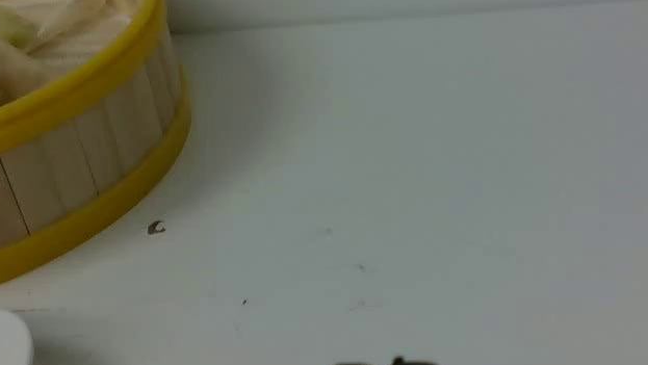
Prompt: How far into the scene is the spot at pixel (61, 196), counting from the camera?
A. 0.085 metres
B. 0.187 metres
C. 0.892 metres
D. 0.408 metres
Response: D. 0.408 metres

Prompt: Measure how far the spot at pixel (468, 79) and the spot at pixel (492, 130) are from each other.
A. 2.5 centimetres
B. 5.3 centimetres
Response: B. 5.3 centimetres

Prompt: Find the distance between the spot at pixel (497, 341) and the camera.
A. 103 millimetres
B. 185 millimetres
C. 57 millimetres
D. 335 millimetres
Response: D. 335 millimetres

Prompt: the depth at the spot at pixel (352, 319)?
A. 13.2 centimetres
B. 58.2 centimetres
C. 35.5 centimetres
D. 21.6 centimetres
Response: C. 35.5 centimetres

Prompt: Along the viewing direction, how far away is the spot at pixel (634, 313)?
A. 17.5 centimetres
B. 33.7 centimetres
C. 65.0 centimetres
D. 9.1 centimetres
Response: B. 33.7 centimetres

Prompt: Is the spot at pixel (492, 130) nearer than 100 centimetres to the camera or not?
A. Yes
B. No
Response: A. Yes

